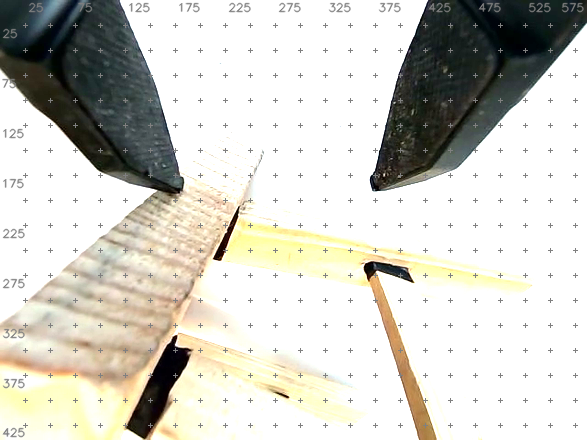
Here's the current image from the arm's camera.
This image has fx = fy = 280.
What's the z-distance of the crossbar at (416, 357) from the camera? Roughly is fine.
13 cm
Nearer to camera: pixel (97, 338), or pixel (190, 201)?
pixel (97, 338)
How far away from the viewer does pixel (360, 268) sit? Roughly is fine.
18 cm
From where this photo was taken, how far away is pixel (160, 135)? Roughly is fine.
8 cm
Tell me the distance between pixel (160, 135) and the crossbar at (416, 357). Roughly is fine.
14 cm
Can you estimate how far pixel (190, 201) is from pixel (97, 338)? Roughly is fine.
5 cm
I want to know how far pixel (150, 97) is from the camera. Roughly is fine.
8 cm
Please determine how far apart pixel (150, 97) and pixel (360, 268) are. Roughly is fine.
15 cm
